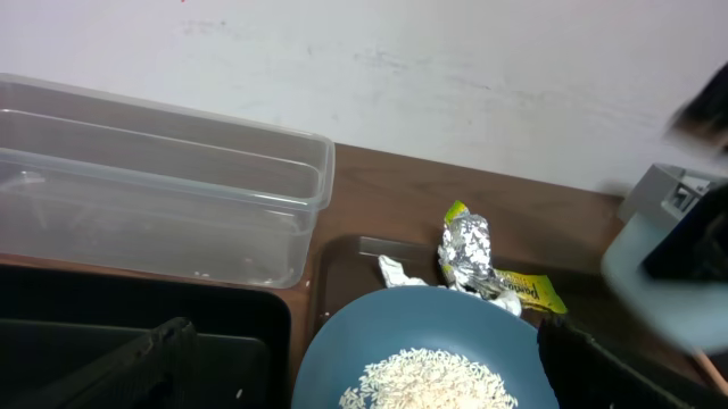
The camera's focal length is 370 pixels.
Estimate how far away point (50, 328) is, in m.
0.24
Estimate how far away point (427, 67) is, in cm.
56.2
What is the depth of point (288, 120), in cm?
58.9
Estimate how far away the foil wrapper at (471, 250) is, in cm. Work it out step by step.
Real span ≈ 5.2 cm
Endpoints: (441, 259), (490, 245)
Span in the image = √((490 − 441)² + (259 − 245)²) = 51 px
Depth = focal length × real span ÷ span in the image = 370 × 5.2 ÷ 51 = 37.7 cm
